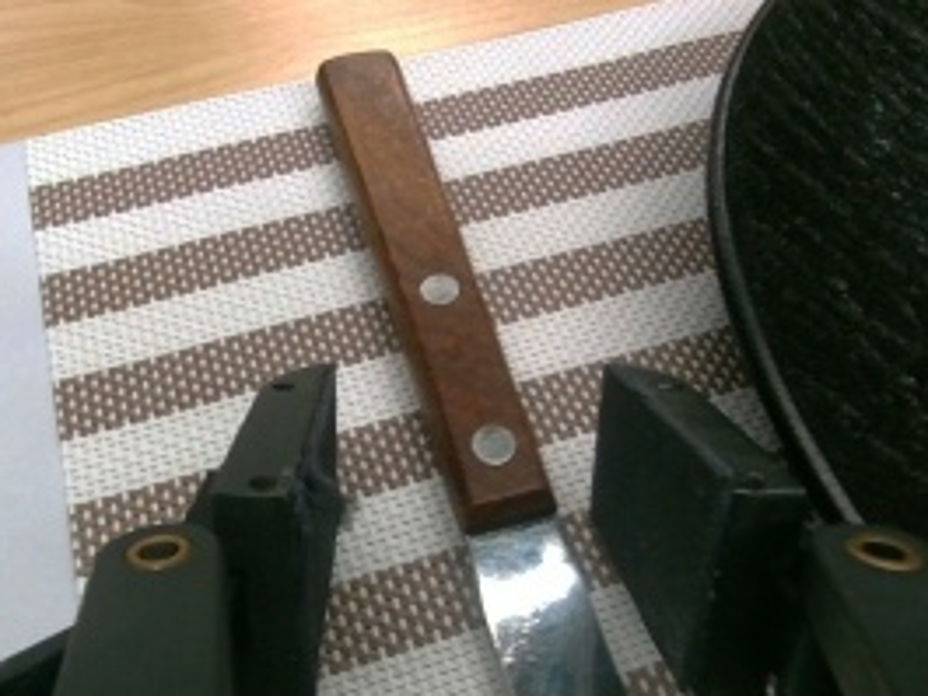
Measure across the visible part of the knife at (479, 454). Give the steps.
Physical span ≈ 1.4 cm
Edges: (442, 468), (534, 435)
Apparent span = √((534 − 442)² + (468 − 435)²) = 98 px
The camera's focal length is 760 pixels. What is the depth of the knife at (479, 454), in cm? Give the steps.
Depth = focal length × physical span ÷ apparent span = 760 × 1.4 ÷ 98 = 10.9 cm
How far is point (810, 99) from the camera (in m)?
0.122
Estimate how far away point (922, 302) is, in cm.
10.9
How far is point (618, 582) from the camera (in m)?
0.104
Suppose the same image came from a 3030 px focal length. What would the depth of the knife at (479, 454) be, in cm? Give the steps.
Depth = focal length × physical span ÷ apparent span = 3030 × 1.4 ÷ 98 = 43.3 cm
